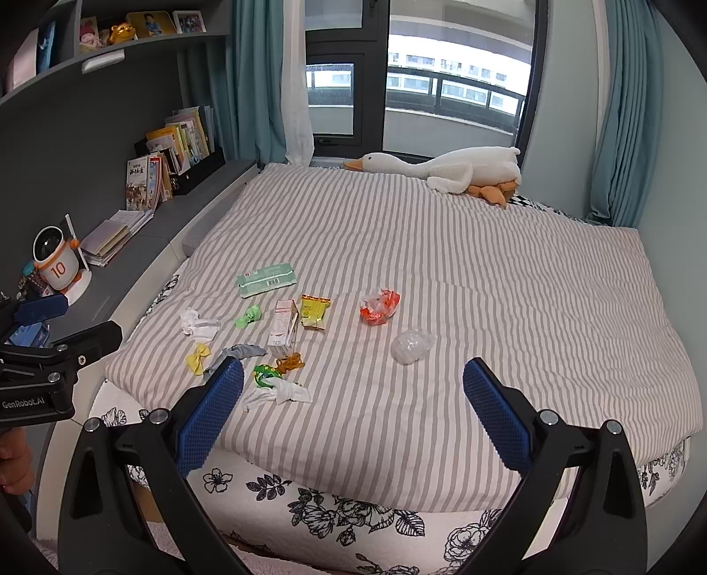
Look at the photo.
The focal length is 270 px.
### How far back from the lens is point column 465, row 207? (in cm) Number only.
93.6

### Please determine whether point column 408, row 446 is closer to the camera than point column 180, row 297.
Yep

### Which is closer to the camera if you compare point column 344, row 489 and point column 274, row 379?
point column 344, row 489

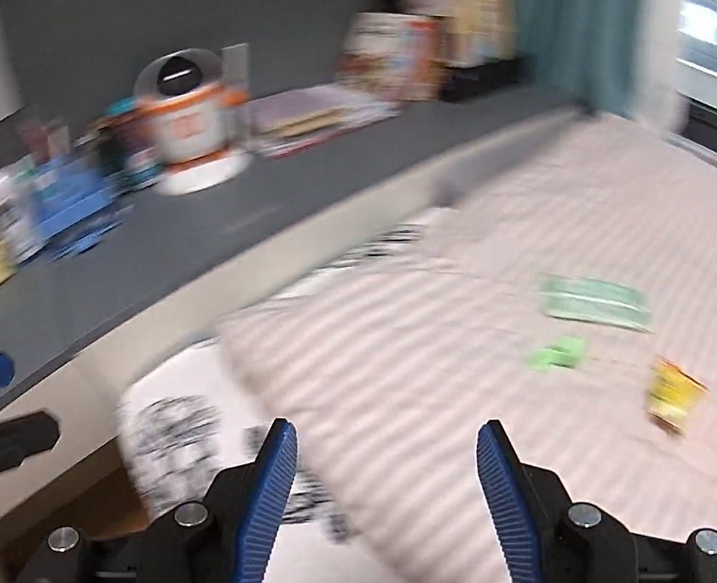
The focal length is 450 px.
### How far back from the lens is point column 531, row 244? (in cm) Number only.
61.9

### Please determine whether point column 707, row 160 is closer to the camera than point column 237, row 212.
Nope

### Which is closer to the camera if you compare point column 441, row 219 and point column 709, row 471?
point column 709, row 471

